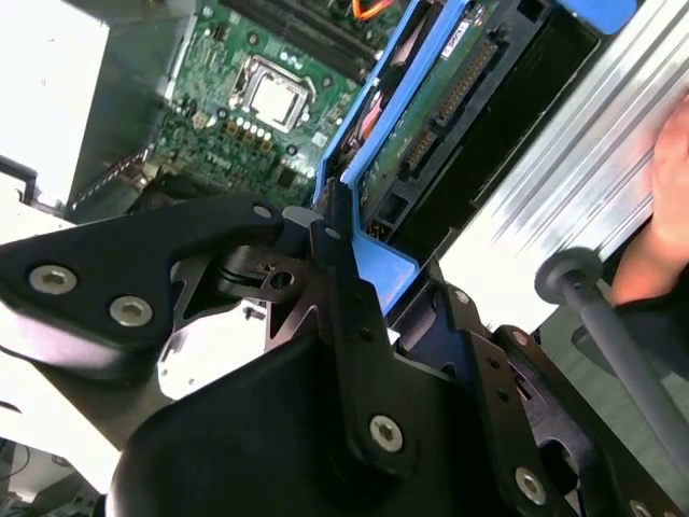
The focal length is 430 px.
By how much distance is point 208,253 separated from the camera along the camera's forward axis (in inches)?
3.69

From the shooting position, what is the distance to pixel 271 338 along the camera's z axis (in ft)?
0.348

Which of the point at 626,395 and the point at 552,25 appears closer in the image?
the point at 552,25

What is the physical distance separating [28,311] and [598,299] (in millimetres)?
531

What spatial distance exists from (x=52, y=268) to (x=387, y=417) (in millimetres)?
58

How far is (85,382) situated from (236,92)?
1.252 feet

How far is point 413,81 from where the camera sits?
0.445 ft

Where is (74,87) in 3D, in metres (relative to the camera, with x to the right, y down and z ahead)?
(-0.170, -0.107, 0.267)

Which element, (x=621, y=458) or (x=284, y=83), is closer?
(x=621, y=458)

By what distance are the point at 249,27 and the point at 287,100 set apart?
0.069 meters

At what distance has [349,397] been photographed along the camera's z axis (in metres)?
0.068

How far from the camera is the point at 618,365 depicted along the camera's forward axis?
448mm

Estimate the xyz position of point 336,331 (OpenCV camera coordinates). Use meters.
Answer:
(-0.001, 0.014, 0.079)

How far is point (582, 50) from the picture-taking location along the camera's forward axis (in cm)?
10.3

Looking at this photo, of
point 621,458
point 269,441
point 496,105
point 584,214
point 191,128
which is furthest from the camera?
point 584,214

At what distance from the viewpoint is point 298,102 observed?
0.403m

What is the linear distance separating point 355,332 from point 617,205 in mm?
507

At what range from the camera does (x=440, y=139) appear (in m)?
0.119

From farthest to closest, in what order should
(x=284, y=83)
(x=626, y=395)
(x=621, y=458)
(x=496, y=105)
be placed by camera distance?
(x=626, y=395) > (x=284, y=83) > (x=496, y=105) > (x=621, y=458)

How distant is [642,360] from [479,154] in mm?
445

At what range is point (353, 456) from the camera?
6.0 centimetres

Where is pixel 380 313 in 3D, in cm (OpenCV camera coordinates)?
(0.8, 1.2, 9.0)

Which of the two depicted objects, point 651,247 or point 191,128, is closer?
point 191,128
